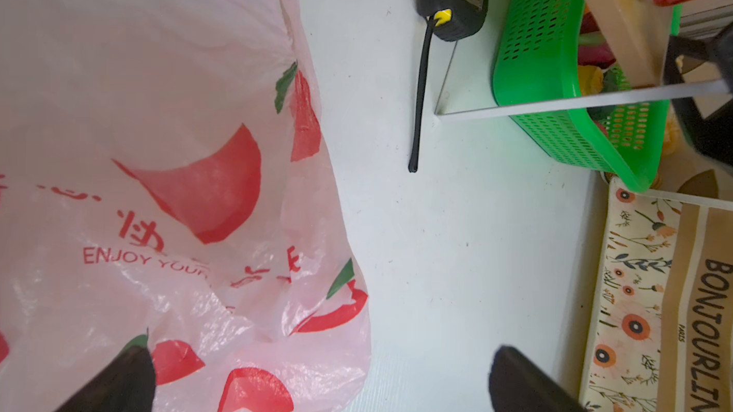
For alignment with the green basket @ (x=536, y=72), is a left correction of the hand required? no
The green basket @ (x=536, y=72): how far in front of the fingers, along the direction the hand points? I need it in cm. 28.8 cm
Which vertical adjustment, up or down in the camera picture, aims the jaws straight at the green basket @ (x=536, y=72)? up
